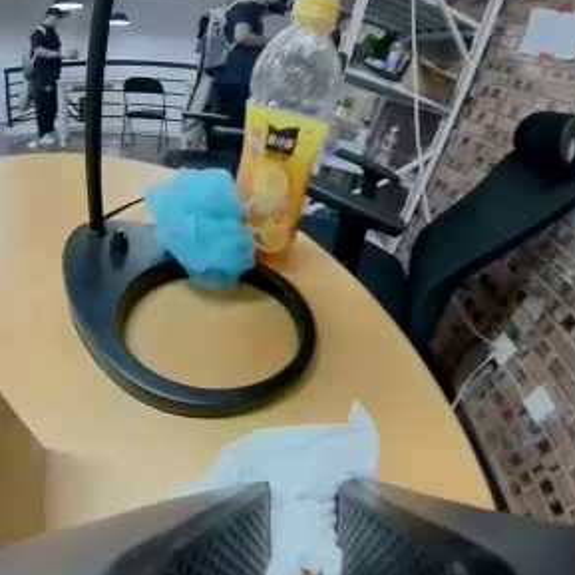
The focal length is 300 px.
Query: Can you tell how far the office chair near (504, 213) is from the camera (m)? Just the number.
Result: 0.613
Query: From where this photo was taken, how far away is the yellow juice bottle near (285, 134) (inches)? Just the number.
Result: 7.6
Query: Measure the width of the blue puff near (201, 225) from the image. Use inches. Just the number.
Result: 2.7
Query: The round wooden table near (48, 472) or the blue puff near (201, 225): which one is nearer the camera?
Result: round wooden table
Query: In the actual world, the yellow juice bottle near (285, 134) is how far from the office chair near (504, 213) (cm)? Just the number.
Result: 67.7
